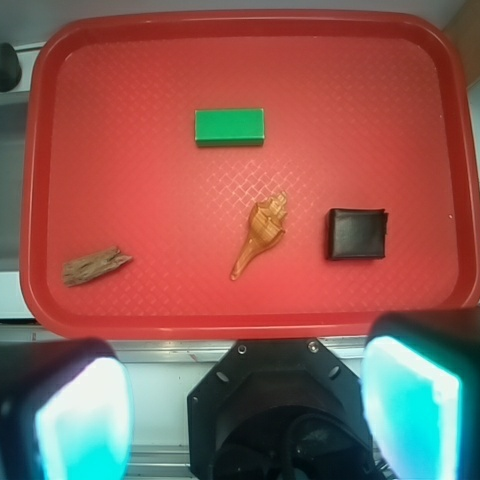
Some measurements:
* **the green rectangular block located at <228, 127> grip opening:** 3.3 centimetres
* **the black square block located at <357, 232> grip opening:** 5.0 centimetres
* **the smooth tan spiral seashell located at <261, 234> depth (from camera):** 27.0 centimetres
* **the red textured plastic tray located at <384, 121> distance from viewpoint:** 30.2 centimetres
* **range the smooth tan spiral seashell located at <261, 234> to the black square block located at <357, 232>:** 8.3 centimetres
